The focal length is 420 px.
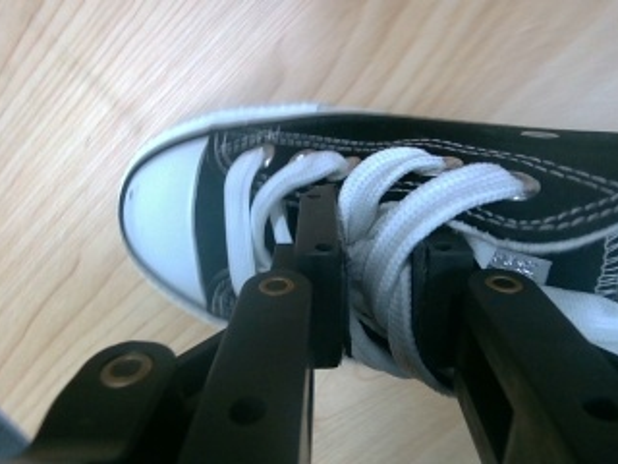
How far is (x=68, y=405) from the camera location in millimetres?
57

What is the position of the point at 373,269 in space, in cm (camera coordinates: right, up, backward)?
(1.5, -0.9, -9.6)

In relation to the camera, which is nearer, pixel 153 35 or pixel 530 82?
pixel 530 82

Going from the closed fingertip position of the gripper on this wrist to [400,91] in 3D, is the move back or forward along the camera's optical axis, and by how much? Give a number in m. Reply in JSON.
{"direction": "forward", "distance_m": 0.066}

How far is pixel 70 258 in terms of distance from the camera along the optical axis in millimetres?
205

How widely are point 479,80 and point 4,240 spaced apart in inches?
9.03

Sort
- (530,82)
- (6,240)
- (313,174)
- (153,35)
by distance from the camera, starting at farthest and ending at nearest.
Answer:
(6,240) > (153,35) > (530,82) > (313,174)

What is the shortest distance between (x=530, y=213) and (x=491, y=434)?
2.31 inches

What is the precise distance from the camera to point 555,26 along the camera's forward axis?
6.31 inches

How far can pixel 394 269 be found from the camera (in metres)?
0.093

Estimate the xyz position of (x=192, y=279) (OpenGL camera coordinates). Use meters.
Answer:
(-0.051, -0.021, -0.189)

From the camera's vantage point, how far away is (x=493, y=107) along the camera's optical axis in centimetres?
16.8

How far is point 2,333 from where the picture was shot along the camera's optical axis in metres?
0.216

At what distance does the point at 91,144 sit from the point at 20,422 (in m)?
0.146

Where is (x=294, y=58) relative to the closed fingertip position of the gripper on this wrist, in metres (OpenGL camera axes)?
(-0.018, 0.069, -0.071)

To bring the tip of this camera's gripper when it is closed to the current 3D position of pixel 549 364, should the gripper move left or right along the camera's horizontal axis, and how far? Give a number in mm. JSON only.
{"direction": "right", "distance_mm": 22}

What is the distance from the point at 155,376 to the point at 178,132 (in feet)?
0.464

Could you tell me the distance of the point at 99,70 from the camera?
0.192 metres

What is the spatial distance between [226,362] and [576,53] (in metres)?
0.179

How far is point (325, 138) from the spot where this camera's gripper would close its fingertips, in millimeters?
49

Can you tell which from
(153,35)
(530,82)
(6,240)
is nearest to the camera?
(530,82)

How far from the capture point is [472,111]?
0.169 m

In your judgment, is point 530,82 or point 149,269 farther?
point 149,269

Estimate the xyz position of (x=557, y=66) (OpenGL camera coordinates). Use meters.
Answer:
(0.100, 0.067, -0.162)

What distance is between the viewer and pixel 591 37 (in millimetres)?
159

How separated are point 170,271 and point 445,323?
0.139 meters
